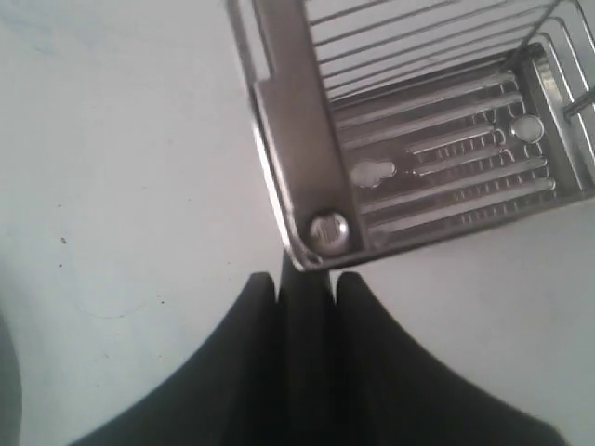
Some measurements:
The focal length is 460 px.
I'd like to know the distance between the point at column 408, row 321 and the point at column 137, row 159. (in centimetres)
It's about 20.2cm.
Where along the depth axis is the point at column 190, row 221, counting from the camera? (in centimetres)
Close to 29.5cm.
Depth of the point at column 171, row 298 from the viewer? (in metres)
About 0.286m from the camera.
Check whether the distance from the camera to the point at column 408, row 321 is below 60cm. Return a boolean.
true
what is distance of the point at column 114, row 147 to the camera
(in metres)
0.308m from the camera.
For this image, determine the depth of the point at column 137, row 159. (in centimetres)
Close to 30.5cm.
